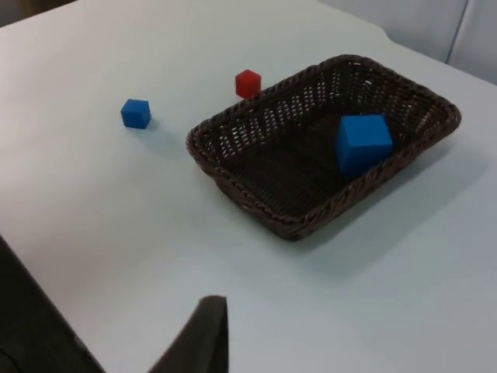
In a per-half count of items, which half's total, left or right, does the small blue block @ x=135, y=112 add to?

left

A person stands across from the camera looking straight at it. To that person, is the small red block @ x=247, y=81 on the right or left side of the small blue block @ x=135, y=112?

left

Compared with the basket @ x=266, y=149, is the small blue block @ x=135, y=112 the object that calls for a wider grip from the robot hand?

no

If you wanted to hide one of these under the other, which would go on top, the basket @ x=266, y=149 or the small blue block @ x=135, y=112?

the basket

